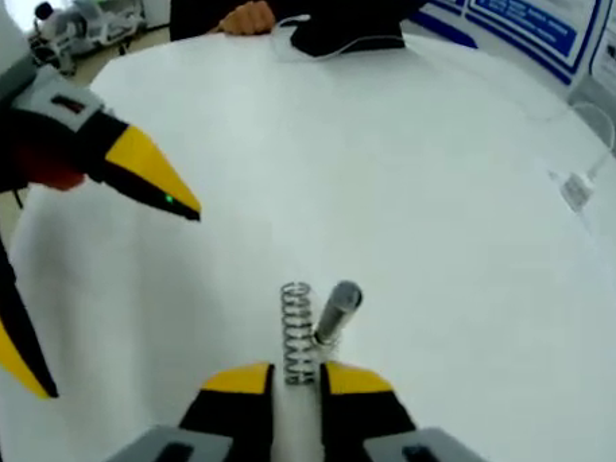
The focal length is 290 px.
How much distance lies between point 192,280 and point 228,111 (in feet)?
0.595

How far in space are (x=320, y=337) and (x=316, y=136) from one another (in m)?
0.171

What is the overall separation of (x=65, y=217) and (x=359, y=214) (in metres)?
0.232

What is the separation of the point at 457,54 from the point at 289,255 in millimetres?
633

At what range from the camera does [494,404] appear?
0.117 metres

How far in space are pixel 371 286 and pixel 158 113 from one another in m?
0.266

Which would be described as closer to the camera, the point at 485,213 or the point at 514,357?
the point at 514,357

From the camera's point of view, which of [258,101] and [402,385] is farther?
[258,101]

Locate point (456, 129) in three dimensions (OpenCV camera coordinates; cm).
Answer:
(16.7, -11.3, 27.3)

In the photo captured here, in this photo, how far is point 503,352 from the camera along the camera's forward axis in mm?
136

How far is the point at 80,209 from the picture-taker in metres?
0.174

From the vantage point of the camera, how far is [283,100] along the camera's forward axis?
0.894ft

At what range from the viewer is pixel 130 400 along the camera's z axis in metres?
0.107

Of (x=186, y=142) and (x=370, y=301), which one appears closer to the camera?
(x=370, y=301)

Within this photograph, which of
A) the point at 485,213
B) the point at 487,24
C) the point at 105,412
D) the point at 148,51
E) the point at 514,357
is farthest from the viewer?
the point at 487,24

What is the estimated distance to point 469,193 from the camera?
0.214 m

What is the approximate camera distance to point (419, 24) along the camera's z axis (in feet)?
7.418

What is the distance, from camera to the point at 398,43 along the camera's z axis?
42.9cm

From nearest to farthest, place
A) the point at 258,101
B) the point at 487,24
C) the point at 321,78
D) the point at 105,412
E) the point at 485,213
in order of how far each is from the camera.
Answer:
the point at 105,412, the point at 485,213, the point at 258,101, the point at 321,78, the point at 487,24

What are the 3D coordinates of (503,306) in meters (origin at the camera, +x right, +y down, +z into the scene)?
(0.132, 0.051, 0.154)

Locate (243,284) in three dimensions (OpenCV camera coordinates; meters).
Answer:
(-0.036, 0.030, 0.154)

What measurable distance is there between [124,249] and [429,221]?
0.211m

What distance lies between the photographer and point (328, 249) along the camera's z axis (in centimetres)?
17.2
